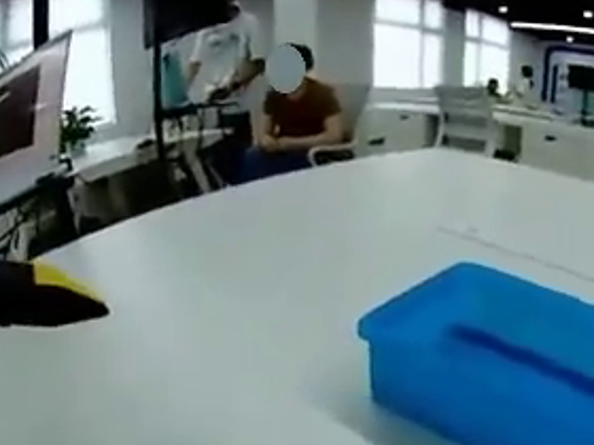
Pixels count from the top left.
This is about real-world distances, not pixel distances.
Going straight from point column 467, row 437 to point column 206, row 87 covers 264 cm.
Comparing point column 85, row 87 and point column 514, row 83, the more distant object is point column 514, row 83.
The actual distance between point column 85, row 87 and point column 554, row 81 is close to 544 cm.
